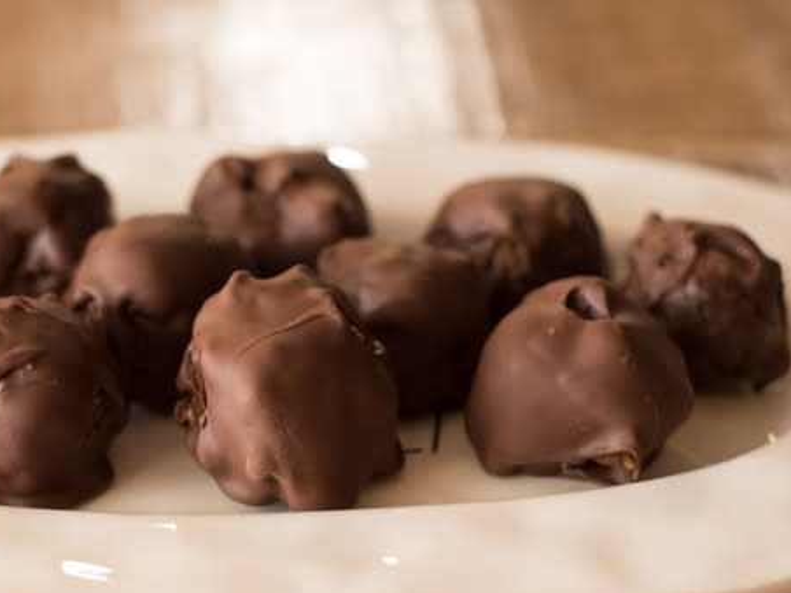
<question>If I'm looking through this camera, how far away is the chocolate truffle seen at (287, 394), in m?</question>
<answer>0.297</answer>
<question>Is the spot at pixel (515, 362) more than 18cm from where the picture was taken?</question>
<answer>Yep.</answer>
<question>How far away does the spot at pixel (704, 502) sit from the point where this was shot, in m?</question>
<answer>0.299</answer>
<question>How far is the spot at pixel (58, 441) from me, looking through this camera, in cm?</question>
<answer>30.6</answer>
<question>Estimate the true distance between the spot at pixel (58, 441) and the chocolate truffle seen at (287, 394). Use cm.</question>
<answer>3.7</answer>
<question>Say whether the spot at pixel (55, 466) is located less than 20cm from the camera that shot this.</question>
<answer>Nope.</answer>
